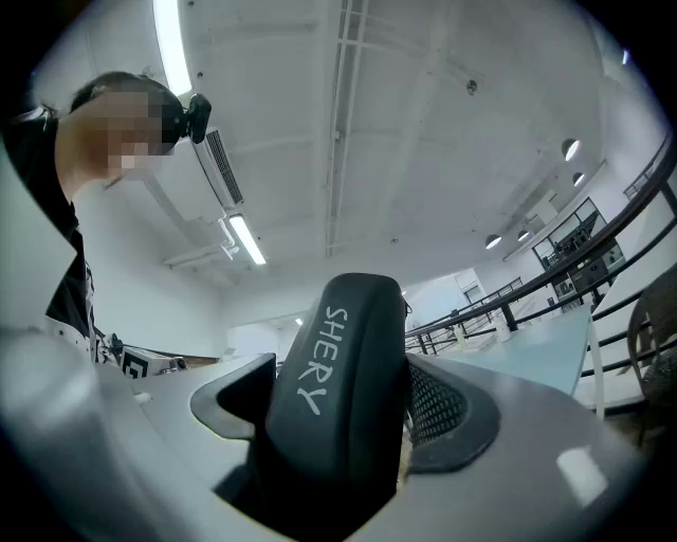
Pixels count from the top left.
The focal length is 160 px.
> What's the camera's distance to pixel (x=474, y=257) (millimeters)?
4891 mm
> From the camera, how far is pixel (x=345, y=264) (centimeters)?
427.4 cm
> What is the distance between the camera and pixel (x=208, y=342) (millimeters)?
2761 mm
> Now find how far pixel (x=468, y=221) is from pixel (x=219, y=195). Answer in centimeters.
665.5 cm
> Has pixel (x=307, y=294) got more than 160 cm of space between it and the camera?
Yes
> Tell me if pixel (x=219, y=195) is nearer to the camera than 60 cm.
No
